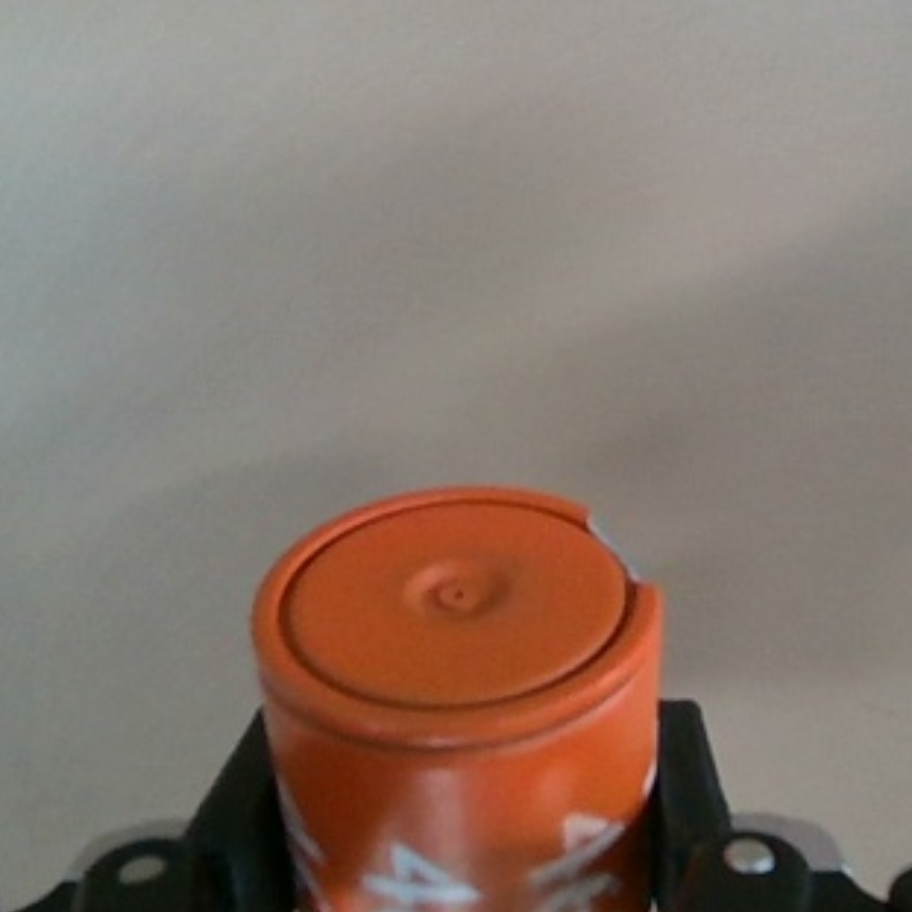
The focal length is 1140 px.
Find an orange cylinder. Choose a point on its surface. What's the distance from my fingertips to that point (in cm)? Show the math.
Where the fingertips would meet: at (480, 762), depth ≈ 16.4 cm
Orange cylinder: at (456, 640), depth ≈ 12.4 cm
Forward = object depth - fingertip depth = 12.4 - 16.4 = -4.0 cm
Right of the fingertips ≈ 0.0 cm
Down from the fingertips ≈ -2.9 cm
Total distance = √(forward² + right² + down²) = √((-4.0)² + 0.0² + (-2.9)²) = 4.9 cm
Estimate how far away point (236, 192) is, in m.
0.20
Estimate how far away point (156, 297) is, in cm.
20.0
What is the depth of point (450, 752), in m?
0.11
